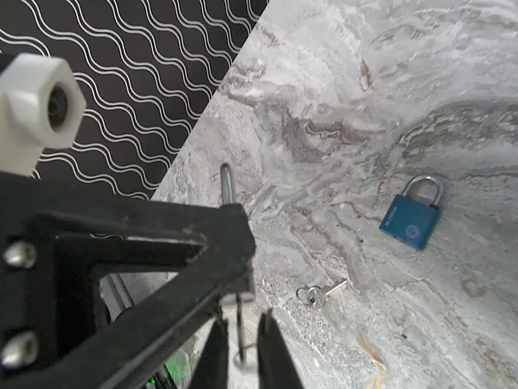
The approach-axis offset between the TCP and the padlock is 0.153 m.
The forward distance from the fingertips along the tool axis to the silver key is 0.153 m.
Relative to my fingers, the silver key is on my right.
